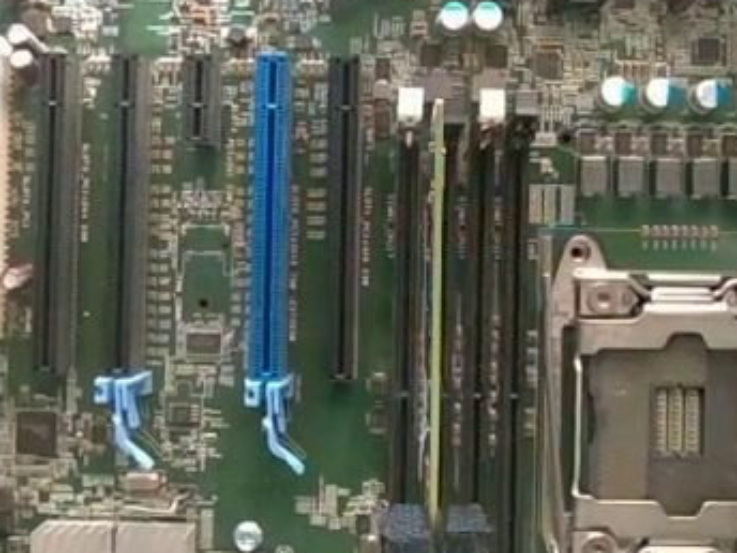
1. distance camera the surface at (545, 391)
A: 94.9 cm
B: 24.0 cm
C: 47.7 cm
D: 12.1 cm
B
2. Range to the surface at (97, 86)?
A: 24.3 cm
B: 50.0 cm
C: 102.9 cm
A
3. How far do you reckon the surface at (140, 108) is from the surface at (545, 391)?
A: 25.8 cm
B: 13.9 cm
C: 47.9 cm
B
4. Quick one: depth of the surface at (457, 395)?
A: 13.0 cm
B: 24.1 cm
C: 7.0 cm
B
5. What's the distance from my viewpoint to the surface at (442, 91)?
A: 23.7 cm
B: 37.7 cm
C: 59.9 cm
A
